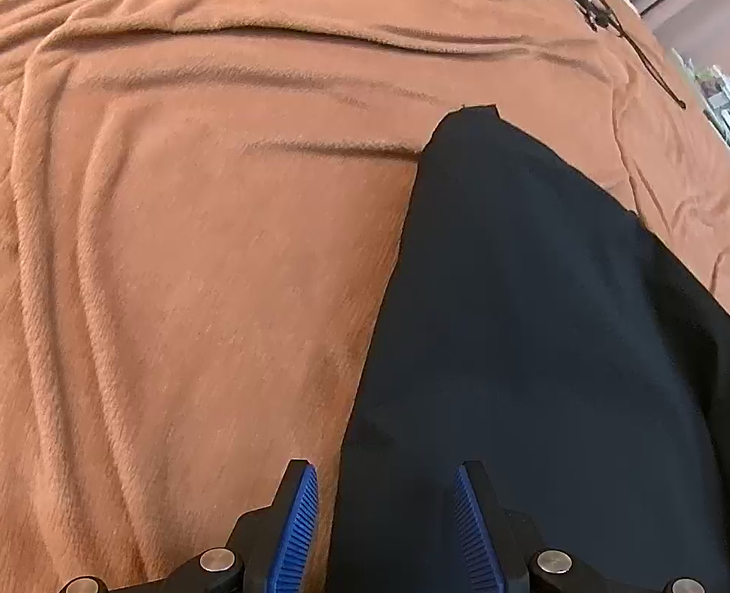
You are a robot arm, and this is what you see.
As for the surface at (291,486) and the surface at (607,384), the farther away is the surface at (607,384).
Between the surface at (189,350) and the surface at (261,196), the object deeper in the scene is the surface at (261,196).
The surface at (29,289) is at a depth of 10.6 cm.
